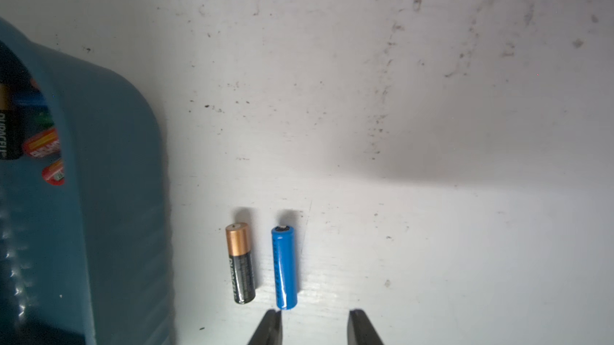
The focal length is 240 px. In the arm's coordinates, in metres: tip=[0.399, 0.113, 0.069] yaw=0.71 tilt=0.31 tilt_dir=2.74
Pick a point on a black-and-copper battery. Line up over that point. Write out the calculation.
Black-and-copper battery: at (241, 264)
Going straight down, the gripper lands at: (323, 252)
Gap right in the image ~ -0.049 m
Gap up in the image ~ -0.007 m
Image right, in the arm's axes = (cos(yaw), sin(yaw)) = (cos(0.71), sin(0.71)) = (0.758, 0.652)
Image up, in the arm's axes = (-sin(yaw), cos(yaw)) = (-0.652, 0.758)
Move = gap right * image right + gap up * image up = -0.049 * (0.758, 0.652) + (-0.007) * (-0.652, 0.758) = (-0.033, -0.037) m
Goal = tip + move = (0.399, 0.113) + (-0.033, -0.037) = (0.366, 0.076) m
Length of the move = sqrt((-0.033)**2 + (-0.037)**2) = 0.050 m
Already lined up (within 0.02 m)? 0.050 >= 0.02, so no
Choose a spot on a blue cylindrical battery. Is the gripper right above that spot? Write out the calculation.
Blue cylindrical battery: at (285, 267)
Going straight down, the gripper lands at: (323, 252)
Gap right in the image ~ -0.021 m
Gap up in the image ~ -0.006 m
Image right, in the arm's axes = (cos(yaw), sin(yaw)) = (cos(0.71), sin(0.71)) = (0.758, 0.652)
Image up, in the arm's axes = (-sin(yaw), cos(yaw)) = (-0.652, 0.758)
Move = gap right * image right + gap up * image up = -0.021 * (0.758, 0.652) + (-0.006) * (-0.652, 0.758) = (-0.012, -0.018) m
Goal = tip + move = (0.399, 0.113) + (-0.012, -0.018) = (0.387, 0.095) m
Length of the move = sqrt((-0.012)**2 + (-0.018)**2) = 0.022 m
Lined up (within 0.02 m)? 0.022 >= 0.02, so no
